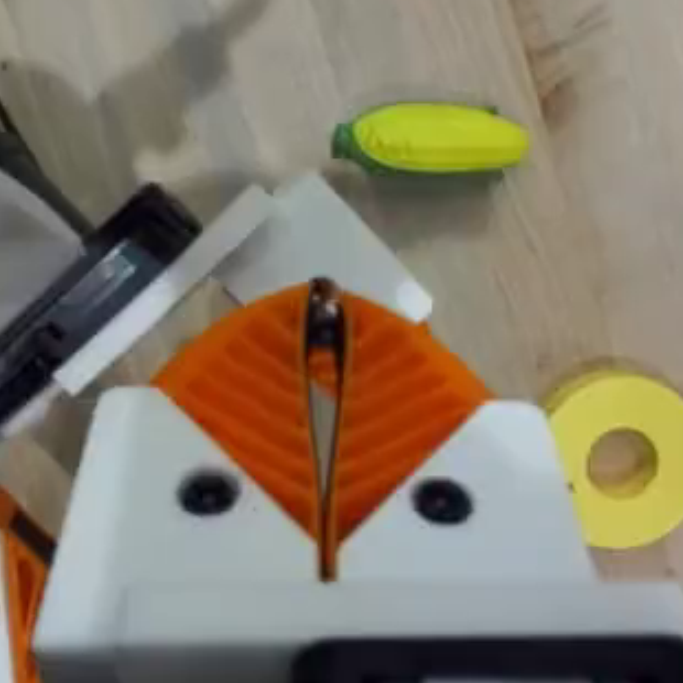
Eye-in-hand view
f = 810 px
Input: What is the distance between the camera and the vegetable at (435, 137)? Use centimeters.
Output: 36.1
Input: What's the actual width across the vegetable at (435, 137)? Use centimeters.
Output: 3.3
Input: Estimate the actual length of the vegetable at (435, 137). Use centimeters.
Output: 9.1
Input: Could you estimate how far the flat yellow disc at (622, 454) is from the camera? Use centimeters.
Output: 41.2
